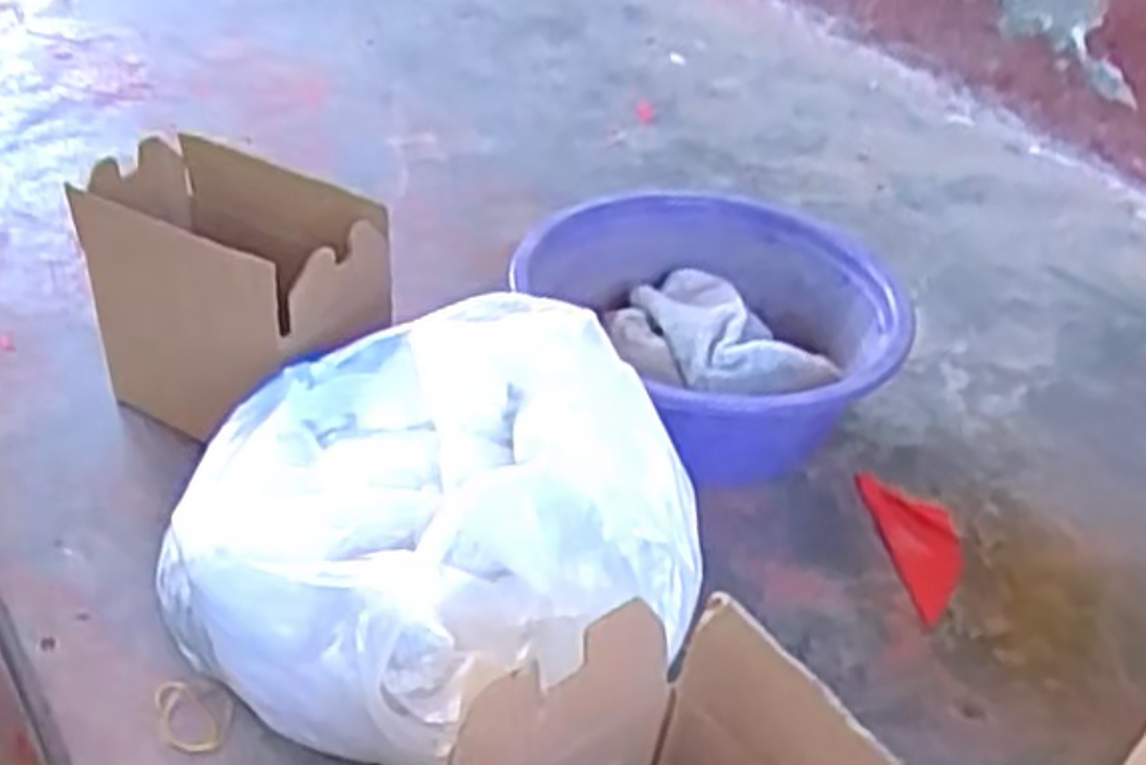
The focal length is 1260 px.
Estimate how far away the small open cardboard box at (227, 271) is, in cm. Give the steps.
Edges: (89, 287), (392, 287)
Real size ≈ 21.9 cm
Size in pixels = 392 − 89 = 303 px
Distance from the camera = focal length × real size ÷ size in pixels = 1260 × 21.9 ÷ 303 = 91.1 cm
